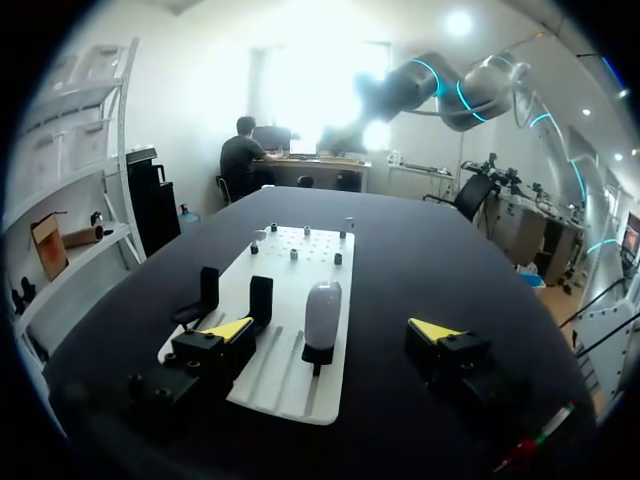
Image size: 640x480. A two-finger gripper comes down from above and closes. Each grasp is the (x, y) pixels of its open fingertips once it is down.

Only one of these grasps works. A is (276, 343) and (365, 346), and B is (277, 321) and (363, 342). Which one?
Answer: B

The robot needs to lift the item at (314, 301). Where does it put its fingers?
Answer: [[289, 324], [352, 335]]

